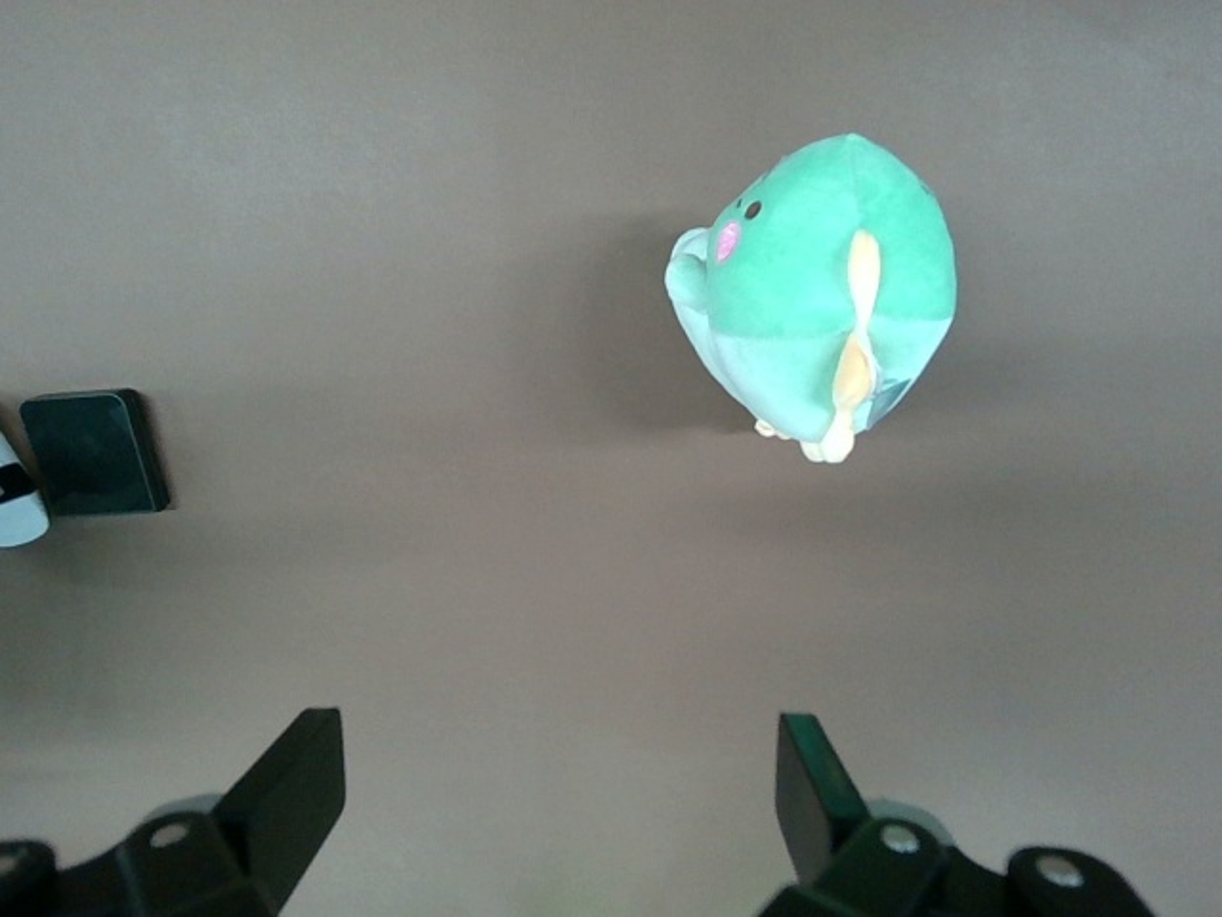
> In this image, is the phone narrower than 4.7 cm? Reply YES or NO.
NO
